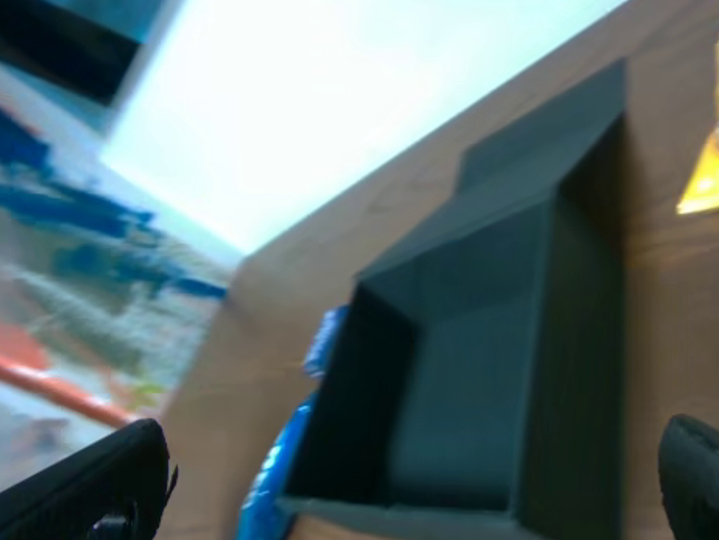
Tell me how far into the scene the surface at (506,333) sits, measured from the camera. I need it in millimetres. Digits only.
359
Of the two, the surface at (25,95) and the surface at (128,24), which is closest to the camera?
surface at (128,24)
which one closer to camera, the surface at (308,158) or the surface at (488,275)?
surface at (488,275)
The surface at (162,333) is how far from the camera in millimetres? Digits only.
1048
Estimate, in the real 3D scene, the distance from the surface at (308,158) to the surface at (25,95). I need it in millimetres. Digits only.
607
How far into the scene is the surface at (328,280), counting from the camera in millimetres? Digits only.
696
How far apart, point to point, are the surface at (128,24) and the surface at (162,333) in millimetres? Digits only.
559
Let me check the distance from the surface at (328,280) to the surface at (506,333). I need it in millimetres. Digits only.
370
